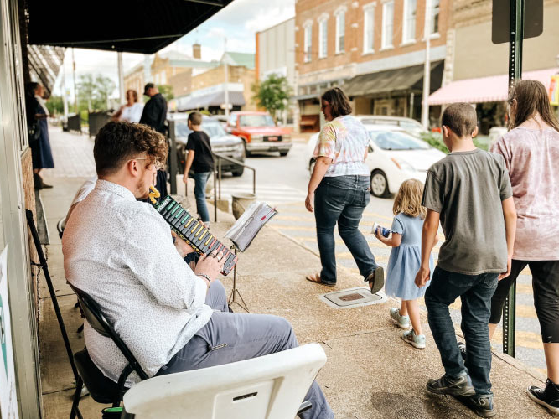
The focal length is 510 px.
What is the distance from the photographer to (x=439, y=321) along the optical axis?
9.65ft

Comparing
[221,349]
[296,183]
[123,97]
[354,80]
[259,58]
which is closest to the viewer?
[221,349]

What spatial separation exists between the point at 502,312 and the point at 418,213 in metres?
0.92

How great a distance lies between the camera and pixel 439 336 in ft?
9.67

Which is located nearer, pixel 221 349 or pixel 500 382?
pixel 221 349

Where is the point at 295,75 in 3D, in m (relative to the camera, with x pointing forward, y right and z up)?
(38.49, 1.20, 10.10)

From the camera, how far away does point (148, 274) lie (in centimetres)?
193

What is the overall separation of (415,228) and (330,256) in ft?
4.23

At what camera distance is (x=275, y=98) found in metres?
36.2

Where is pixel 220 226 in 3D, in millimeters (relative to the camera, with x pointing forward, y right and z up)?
(7848, -902, -264)

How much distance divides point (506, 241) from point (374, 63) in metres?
28.5

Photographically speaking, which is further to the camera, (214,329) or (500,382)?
(500,382)

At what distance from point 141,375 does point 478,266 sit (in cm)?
181

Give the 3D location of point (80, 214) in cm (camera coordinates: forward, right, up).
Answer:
(208, -81, -2)

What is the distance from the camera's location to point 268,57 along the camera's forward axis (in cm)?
4420

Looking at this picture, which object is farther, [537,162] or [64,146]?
[64,146]

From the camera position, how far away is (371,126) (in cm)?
1191

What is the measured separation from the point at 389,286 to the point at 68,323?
255 centimetres

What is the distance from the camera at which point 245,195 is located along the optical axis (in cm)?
792

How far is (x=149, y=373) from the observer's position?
6.71 feet

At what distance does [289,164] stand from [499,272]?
14580mm

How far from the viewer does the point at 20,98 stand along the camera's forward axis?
13.6ft

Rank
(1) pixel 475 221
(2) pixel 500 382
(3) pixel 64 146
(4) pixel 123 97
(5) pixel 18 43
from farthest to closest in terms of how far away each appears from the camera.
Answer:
(3) pixel 64 146 > (4) pixel 123 97 > (5) pixel 18 43 > (2) pixel 500 382 > (1) pixel 475 221
